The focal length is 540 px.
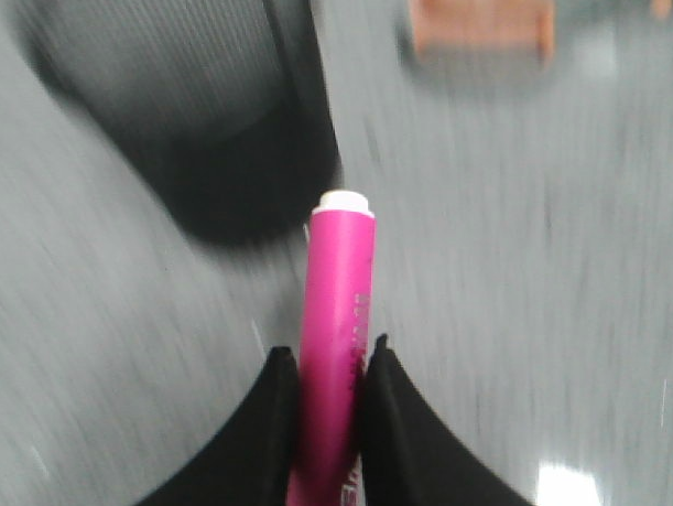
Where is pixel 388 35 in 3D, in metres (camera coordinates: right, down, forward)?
(0.026, -0.109, 0.270)

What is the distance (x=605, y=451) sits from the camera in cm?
19.6

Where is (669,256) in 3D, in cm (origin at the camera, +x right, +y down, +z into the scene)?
(13.2, 0.1, 21.9)

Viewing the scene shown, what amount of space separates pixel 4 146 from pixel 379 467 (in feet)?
0.87

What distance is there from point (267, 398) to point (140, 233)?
6.94 inches

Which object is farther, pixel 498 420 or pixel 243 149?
pixel 498 420

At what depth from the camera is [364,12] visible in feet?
0.91

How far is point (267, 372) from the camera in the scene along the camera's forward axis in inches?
3.97

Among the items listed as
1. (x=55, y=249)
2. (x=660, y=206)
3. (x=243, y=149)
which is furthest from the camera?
(x=55, y=249)

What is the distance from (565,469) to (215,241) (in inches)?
6.20

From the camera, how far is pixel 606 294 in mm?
216

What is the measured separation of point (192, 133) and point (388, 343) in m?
0.11

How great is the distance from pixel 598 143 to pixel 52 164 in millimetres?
254

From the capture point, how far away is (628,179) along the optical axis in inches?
9.12

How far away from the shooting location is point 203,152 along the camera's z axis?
0.573 feet

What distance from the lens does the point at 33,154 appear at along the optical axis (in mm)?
267

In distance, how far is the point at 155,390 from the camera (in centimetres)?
22.1

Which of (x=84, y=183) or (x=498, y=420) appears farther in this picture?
(x=84, y=183)

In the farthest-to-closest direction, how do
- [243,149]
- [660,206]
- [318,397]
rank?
1. [660,206]
2. [243,149]
3. [318,397]

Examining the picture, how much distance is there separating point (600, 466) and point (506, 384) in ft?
0.13

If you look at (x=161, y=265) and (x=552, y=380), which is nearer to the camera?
(x=552, y=380)

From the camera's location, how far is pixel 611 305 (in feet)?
0.70

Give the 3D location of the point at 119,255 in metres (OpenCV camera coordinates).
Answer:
(-0.097, 0.001, 0.243)
